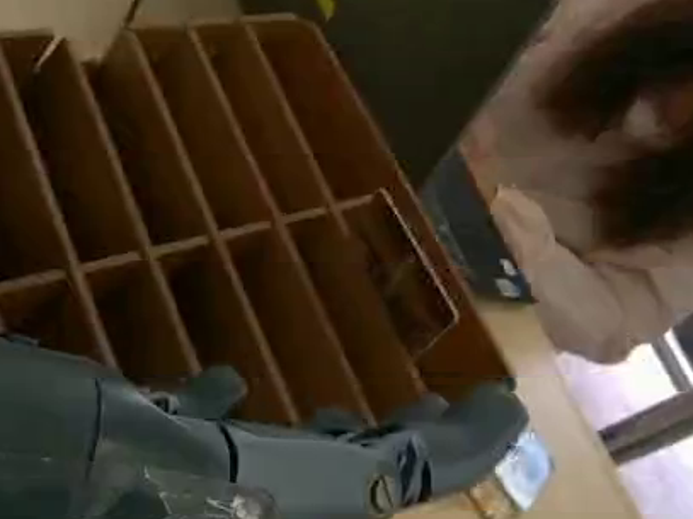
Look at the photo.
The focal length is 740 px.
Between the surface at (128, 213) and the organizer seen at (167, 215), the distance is 2.3 cm.
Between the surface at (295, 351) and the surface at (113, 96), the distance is 12.4 cm.
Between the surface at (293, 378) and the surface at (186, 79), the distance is 12.7 cm.
